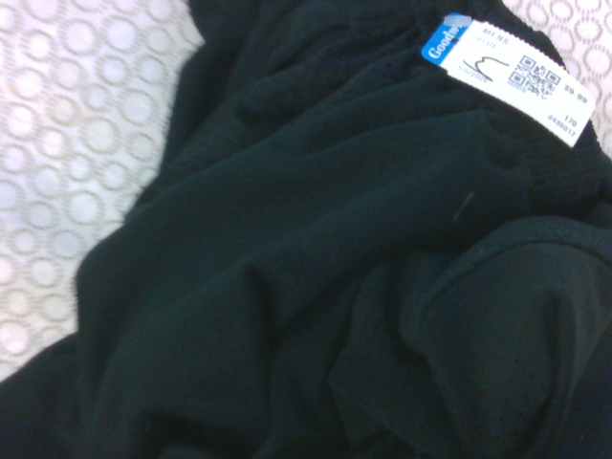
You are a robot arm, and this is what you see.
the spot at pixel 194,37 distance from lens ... 0.23 metres
